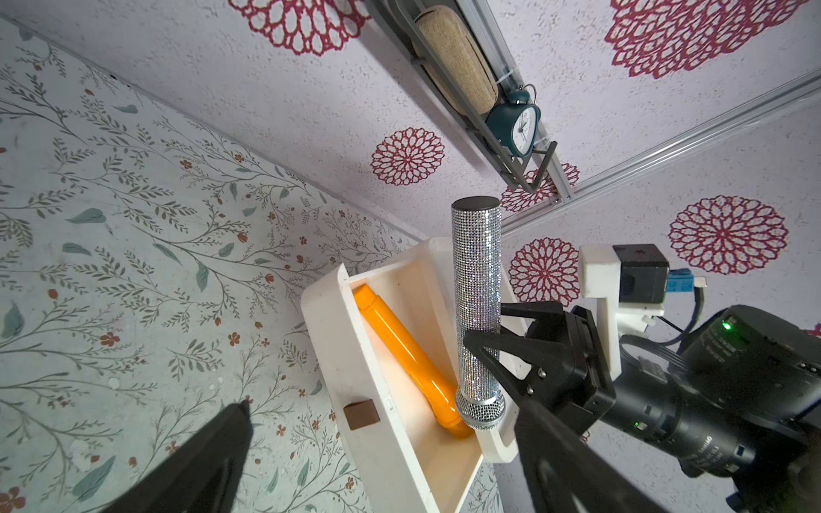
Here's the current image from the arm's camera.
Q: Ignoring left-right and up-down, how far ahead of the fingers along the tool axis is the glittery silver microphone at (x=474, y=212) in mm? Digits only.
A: 155
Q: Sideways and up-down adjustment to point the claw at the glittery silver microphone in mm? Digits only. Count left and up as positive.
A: (-67, +13)
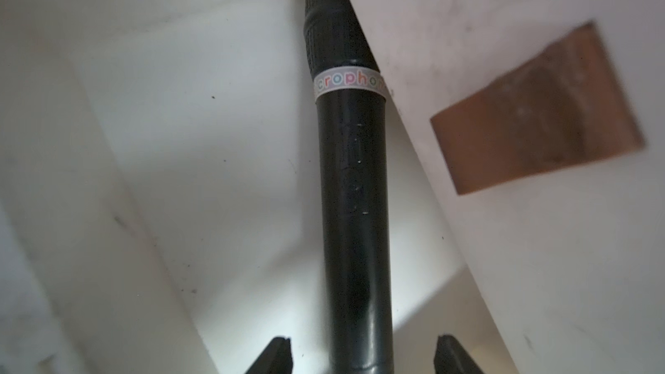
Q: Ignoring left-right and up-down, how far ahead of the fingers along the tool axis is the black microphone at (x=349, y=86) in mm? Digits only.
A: 64
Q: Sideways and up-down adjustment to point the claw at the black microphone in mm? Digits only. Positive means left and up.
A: (+9, +72)
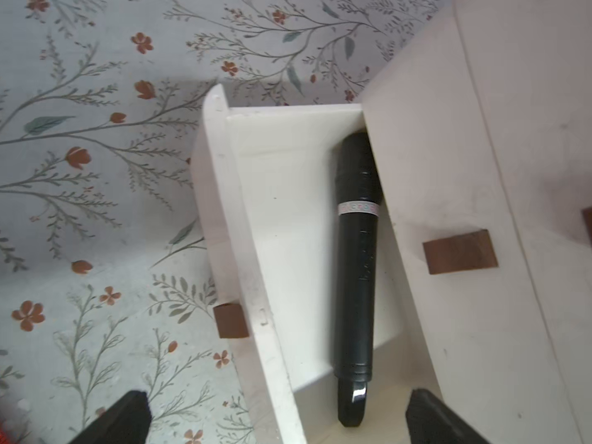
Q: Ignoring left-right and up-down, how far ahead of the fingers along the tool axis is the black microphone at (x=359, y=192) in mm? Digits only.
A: 168
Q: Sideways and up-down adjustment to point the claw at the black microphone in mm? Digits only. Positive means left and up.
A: (-62, +20)
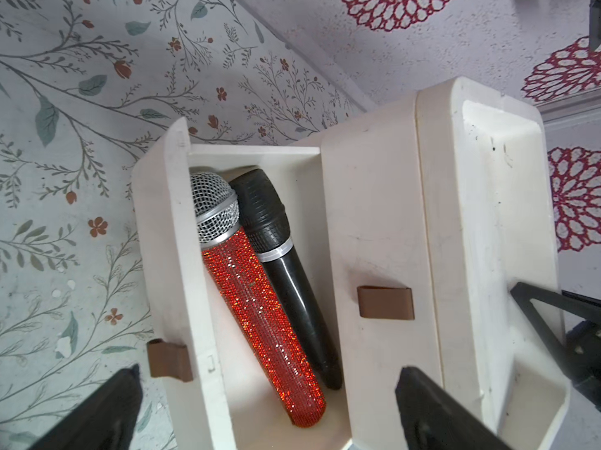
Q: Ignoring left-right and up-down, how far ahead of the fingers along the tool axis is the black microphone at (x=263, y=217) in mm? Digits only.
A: 135
